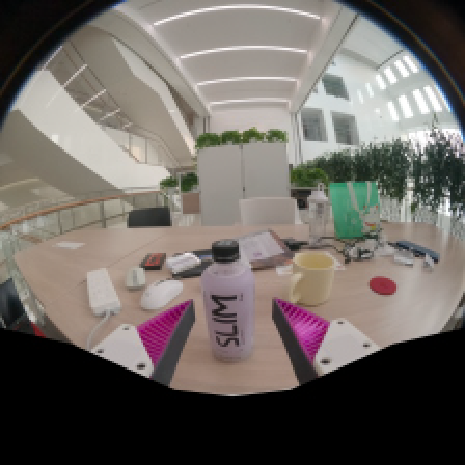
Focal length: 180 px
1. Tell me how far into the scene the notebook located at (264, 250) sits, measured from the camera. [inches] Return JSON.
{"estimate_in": 23.4}
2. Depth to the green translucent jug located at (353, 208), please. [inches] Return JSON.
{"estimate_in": 26.3}
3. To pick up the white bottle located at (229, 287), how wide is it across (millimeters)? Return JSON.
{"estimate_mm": 51}
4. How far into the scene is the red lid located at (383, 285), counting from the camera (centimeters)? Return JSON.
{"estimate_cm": 31.9}
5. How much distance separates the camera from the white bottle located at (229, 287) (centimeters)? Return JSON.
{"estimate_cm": 16.5}
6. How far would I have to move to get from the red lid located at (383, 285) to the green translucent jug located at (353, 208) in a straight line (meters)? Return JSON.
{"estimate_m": 0.450}
